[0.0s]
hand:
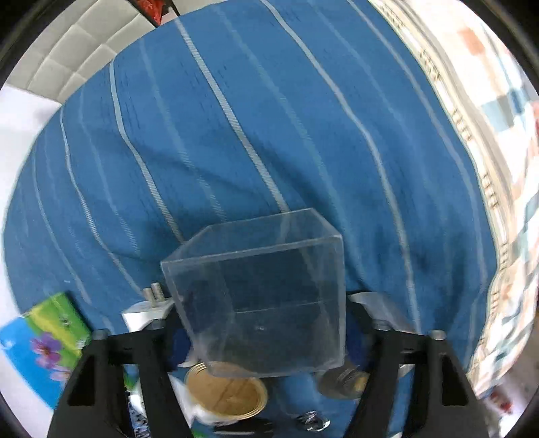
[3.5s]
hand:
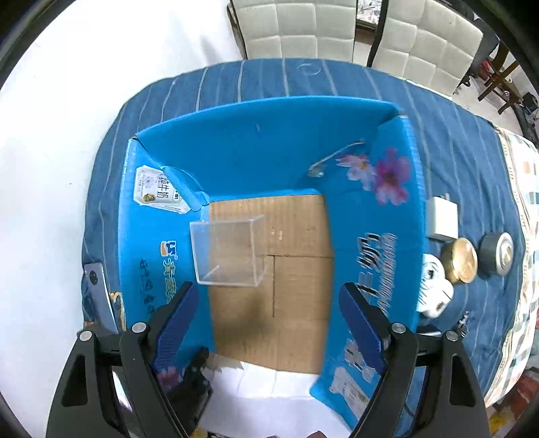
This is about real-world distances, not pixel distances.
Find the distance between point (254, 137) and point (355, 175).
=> 10.5 cm
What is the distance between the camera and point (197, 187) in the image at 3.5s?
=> 24.3 cm
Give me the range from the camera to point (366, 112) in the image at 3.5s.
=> 13.3 cm
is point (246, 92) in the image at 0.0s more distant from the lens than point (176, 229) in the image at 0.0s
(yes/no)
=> no
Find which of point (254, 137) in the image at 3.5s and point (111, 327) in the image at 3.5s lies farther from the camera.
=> point (111, 327) in the image at 3.5s
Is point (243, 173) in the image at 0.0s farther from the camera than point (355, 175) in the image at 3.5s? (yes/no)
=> no
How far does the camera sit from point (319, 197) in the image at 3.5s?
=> 23.7 cm
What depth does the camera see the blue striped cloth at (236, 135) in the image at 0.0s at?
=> 12.9 cm
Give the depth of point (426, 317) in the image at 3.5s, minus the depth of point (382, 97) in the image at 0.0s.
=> 9.2 cm
